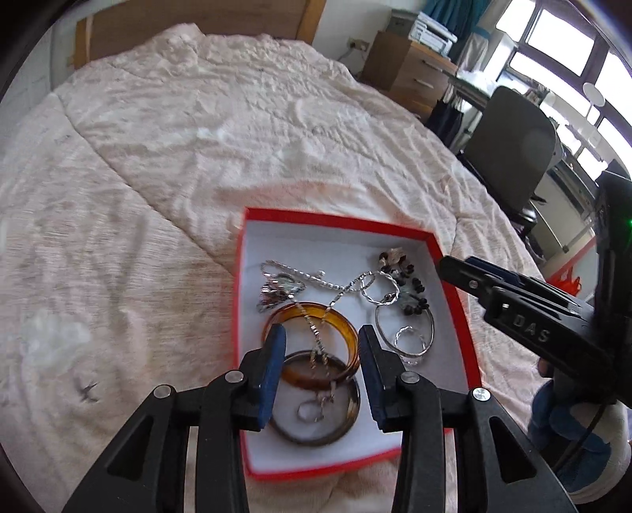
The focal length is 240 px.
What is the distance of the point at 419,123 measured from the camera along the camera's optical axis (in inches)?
21.33

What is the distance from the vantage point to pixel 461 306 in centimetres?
21.2

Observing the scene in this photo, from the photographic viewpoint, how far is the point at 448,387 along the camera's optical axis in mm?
194

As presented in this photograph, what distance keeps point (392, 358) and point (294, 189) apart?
220 millimetres

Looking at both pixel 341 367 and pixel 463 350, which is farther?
pixel 463 350

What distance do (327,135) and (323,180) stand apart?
0.17 m

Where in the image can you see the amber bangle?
(348, 336)

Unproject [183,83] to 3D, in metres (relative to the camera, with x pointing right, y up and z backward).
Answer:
(-0.366, 0.492, -0.424)

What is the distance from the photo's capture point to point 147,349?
0.455 feet

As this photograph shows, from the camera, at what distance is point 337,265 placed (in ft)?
0.77

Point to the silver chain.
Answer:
(316, 336)

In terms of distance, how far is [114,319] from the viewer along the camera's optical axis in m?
0.14

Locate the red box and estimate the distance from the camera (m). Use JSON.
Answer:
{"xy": [355, 246], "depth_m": 0.252}

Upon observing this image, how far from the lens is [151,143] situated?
0.26 meters

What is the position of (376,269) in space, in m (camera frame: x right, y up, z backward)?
(0.057, -0.001, -0.246)

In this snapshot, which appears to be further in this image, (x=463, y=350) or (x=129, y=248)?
(x=463, y=350)

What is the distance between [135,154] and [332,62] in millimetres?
987

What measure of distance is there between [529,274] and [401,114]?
493mm

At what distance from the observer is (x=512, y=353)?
0.23 metres

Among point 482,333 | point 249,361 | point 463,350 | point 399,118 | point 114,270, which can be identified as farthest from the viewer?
point 399,118
